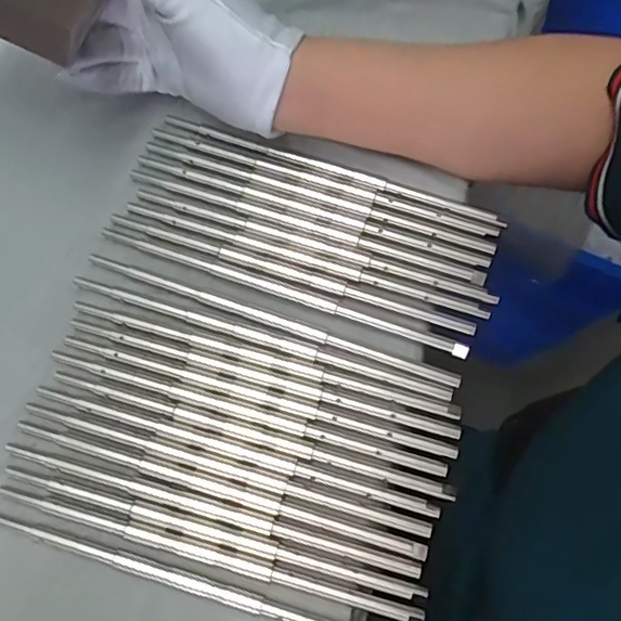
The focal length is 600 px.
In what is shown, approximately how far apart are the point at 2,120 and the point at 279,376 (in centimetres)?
23.7

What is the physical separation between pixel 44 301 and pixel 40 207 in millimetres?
61

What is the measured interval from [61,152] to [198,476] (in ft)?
0.697

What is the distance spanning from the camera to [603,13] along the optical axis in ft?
3.849

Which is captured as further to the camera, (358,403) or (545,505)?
(358,403)

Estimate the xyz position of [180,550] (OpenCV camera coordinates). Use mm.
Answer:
(-63, 116, 286)

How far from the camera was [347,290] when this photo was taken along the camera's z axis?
0.333 m

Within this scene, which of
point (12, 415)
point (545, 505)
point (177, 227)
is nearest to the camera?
point (545, 505)

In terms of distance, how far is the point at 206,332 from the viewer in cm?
32.3

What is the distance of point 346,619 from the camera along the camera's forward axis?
0.923 ft

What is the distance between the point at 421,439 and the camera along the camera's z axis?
1.005ft

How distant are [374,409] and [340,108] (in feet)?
0.528

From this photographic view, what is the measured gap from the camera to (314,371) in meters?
0.317

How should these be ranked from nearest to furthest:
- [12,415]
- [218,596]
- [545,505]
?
[545,505]
[218,596]
[12,415]

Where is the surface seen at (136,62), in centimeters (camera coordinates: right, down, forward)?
(-10.0, -14.2, 34.0)

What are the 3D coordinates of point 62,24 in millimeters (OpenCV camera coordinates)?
(-119, -137, 284)

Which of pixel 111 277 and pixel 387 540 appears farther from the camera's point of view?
pixel 111 277

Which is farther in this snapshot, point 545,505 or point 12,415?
point 12,415

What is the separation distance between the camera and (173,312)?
328 mm

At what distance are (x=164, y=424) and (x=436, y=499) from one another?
141mm

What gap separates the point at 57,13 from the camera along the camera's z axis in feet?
0.932

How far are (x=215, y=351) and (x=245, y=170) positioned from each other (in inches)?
4.44

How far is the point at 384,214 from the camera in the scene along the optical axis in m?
0.349
